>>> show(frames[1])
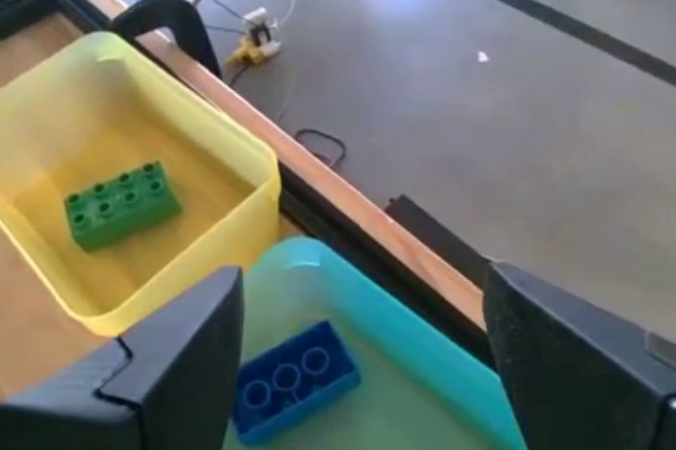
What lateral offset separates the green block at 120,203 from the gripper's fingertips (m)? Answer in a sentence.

My estimate is 0.133 meters left.

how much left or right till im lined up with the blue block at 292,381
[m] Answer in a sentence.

I'd say 0.023 meters left.

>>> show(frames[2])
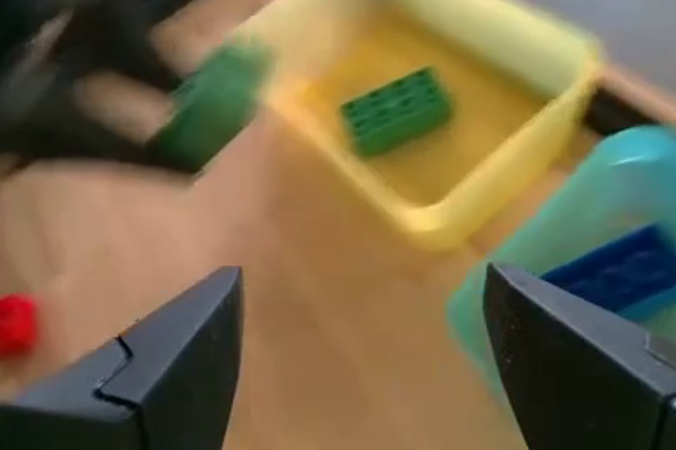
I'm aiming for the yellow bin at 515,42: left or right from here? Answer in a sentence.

I'd say right.

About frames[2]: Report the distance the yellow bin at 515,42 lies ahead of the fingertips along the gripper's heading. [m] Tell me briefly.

0.229 meters more.

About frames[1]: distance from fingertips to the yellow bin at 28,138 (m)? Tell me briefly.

Something like 0.345 meters.

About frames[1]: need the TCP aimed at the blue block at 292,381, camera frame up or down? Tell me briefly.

Down, toward the blue block at 292,381.

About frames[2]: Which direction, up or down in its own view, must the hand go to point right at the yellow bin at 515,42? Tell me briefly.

Up, toward the yellow bin at 515,42.

